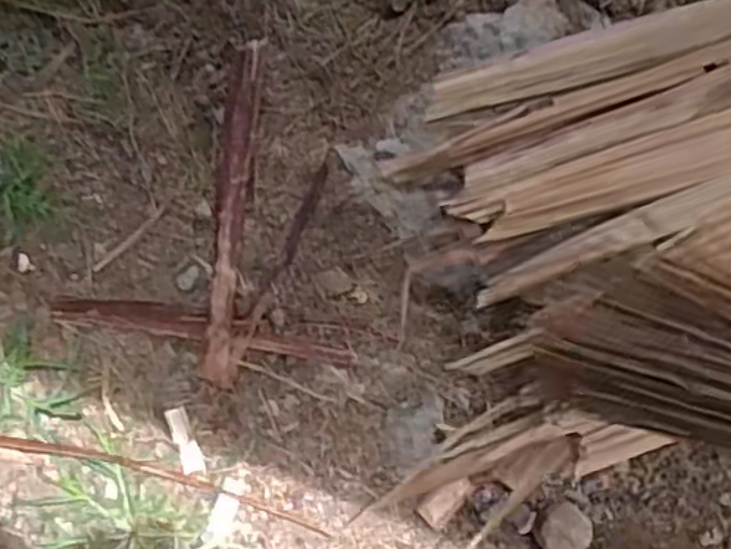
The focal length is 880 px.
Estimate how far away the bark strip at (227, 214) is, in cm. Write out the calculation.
Opposite edges: (246, 45), (218, 387)
Physical size ≈ 31.6 cm
Size in the image = √((246 - 218)² + (387 - 45)²) = 343 px
Depth = focal length · physical size / size in the image = 880 · 31.6 / 343 = 81.1 cm
